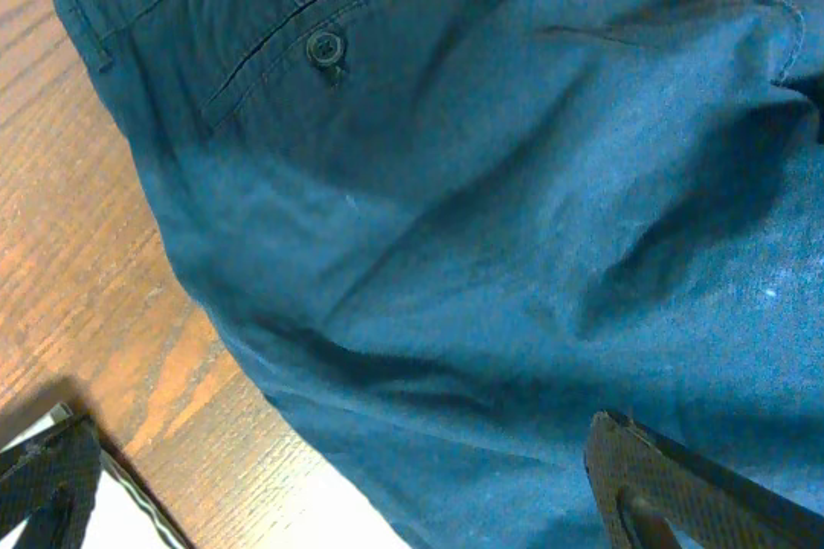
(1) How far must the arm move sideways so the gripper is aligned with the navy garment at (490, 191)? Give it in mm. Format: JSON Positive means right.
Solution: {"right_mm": 55}
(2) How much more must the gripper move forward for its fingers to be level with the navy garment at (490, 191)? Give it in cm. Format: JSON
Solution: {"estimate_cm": 10.6}
